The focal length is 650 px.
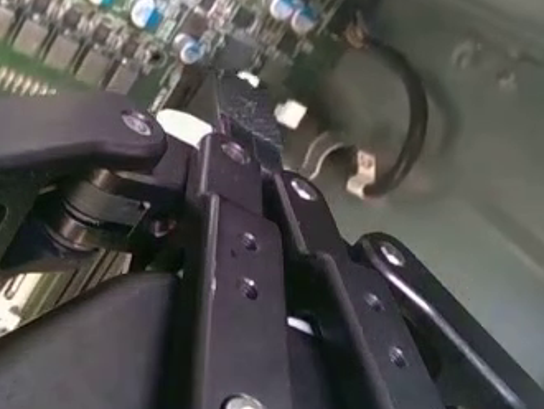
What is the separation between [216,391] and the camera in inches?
2.64

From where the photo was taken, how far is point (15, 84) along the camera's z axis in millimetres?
192

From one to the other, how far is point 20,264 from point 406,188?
0.394 feet

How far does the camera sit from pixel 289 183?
137mm

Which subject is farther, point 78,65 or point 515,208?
point 78,65

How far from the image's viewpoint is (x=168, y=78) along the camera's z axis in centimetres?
20.9

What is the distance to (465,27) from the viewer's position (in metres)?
0.17

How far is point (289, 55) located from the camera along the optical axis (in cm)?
22.1

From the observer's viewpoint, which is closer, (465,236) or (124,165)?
(124,165)

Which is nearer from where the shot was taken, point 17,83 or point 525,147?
point 525,147

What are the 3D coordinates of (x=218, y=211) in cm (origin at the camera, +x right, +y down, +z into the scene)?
(-0.8, 0.1, 10.0)

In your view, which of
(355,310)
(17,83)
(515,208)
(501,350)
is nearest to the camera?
(355,310)

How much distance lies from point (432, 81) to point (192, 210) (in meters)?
0.11

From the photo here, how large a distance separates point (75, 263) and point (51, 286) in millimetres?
136

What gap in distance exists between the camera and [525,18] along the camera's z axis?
0.13 m

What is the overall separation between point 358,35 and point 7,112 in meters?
0.14

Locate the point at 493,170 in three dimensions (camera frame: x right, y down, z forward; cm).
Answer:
(5.5, -0.9, 16.8)

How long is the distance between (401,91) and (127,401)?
150 millimetres

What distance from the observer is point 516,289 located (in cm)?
15.5

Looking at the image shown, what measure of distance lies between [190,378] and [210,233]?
0.03 meters

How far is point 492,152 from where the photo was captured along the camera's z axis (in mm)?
170

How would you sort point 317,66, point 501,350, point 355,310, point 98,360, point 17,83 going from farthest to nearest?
point 317,66 → point 17,83 → point 501,350 → point 355,310 → point 98,360

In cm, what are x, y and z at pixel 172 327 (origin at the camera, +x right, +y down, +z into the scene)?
(-1.2, 1.5, 8.1)
